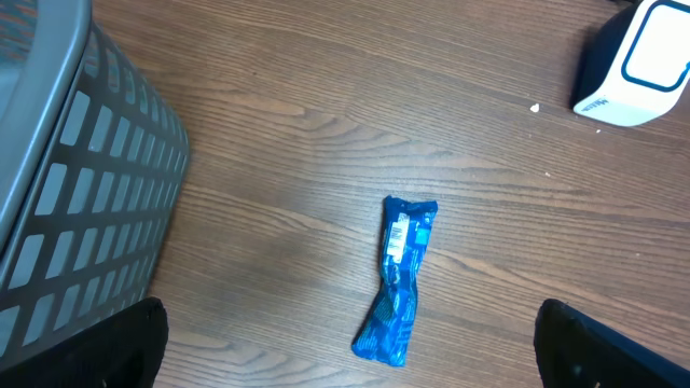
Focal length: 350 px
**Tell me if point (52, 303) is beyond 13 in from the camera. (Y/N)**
N.

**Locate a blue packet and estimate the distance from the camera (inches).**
(399, 279), 15.0 in

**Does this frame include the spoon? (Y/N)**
N.

